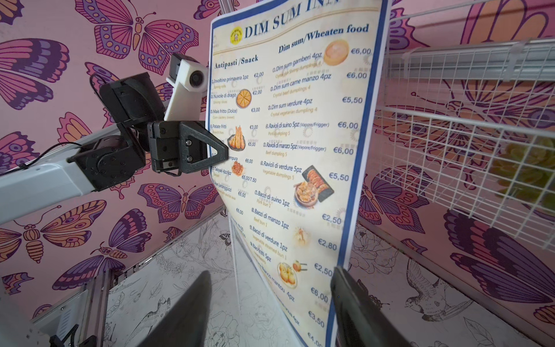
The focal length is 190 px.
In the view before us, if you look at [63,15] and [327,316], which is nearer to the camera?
[327,316]

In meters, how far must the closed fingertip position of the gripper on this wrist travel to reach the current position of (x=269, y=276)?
0.10

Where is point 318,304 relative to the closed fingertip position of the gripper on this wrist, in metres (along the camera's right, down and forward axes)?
(0.034, 0.044, 0.052)

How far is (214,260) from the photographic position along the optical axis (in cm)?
60.7

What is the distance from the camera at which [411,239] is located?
475 mm

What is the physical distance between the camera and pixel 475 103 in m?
0.27

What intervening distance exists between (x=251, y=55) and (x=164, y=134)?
142 mm

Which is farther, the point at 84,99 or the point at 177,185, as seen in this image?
the point at 177,185

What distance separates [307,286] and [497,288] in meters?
0.46

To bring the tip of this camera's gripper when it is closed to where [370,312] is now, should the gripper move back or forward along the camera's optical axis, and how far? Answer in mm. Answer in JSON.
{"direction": "back", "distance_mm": 28}

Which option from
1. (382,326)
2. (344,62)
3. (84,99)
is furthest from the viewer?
(84,99)

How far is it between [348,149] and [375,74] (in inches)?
1.83

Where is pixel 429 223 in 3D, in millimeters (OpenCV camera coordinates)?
(333, 105, 414)

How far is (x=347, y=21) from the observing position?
0.14 metres

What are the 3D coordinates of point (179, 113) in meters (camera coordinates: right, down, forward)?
(-0.131, -0.075, 0.275)

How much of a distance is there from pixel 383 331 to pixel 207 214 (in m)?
0.85

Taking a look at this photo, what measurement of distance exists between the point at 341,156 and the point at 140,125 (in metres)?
0.32

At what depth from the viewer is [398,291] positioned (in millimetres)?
414

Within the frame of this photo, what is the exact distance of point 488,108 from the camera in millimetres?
261

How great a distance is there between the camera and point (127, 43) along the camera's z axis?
530mm

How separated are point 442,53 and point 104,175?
0.48 m

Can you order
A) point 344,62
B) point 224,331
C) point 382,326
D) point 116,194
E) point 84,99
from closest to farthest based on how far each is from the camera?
1. point 382,326
2. point 344,62
3. point 224,331
4. point 84,99
5. point 116,194

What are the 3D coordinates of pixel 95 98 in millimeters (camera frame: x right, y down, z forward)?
(-483, -182, 532)

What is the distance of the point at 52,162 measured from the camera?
26.1cm

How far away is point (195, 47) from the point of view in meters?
0.62

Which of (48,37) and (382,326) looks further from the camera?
(48,37)

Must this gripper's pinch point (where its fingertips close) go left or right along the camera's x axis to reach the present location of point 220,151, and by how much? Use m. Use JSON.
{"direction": "left", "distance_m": 0.066}
